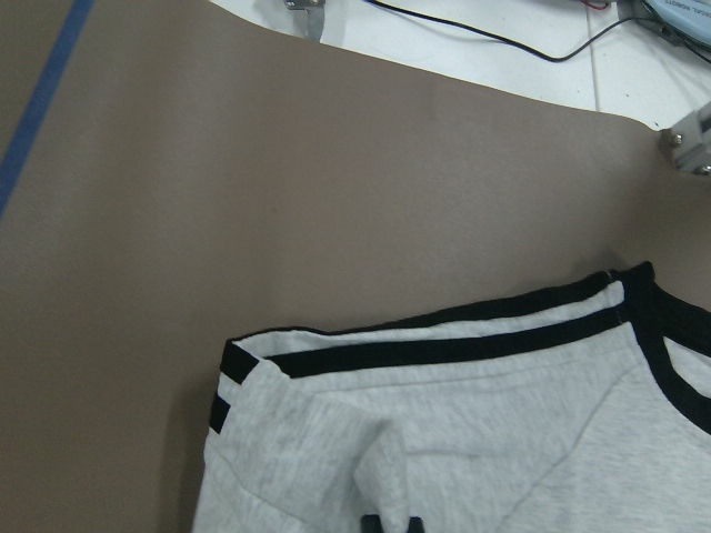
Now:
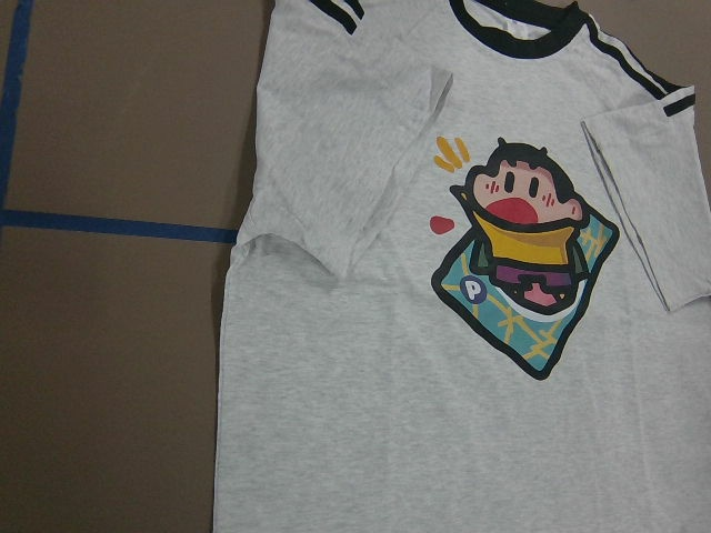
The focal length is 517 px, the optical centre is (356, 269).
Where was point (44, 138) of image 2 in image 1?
out of view
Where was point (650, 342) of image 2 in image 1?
out of view
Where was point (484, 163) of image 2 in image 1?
out of view
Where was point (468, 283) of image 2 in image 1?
out of view
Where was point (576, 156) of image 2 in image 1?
out of view
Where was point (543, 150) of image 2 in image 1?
out of view
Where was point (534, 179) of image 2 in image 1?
out of view
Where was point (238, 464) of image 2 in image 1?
out of view
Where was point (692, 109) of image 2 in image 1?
out of view
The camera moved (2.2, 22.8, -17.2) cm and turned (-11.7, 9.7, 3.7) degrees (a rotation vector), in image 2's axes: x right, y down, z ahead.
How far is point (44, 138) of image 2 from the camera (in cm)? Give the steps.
In image 1: out of view, so can't triangulate
Estimated depth ~ 32.8 cm
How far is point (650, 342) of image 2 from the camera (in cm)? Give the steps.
In image 1: out of view, so can't triangulate
Estimated depth ~ 49.4 cm
